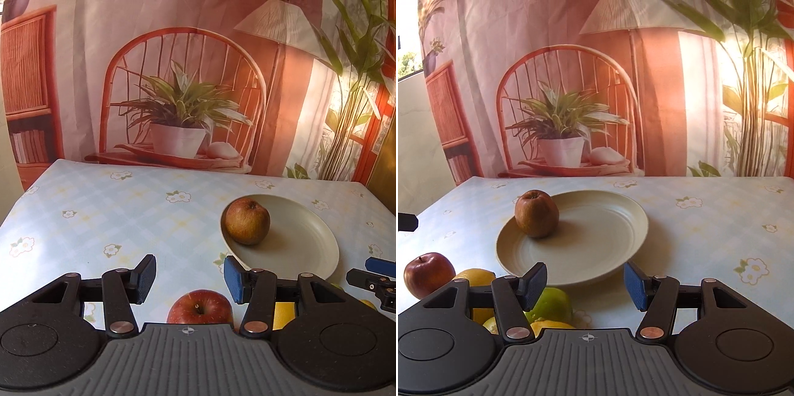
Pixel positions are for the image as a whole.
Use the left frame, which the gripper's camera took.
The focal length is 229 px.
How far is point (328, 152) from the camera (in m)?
0.60
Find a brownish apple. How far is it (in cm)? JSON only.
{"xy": [248, 221], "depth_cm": 29.4}
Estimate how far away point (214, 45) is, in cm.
41.6
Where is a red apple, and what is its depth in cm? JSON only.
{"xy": [199, 308], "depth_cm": 18.2}
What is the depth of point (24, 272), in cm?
23.7
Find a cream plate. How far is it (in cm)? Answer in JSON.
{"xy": [300, 244], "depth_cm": 32.9}
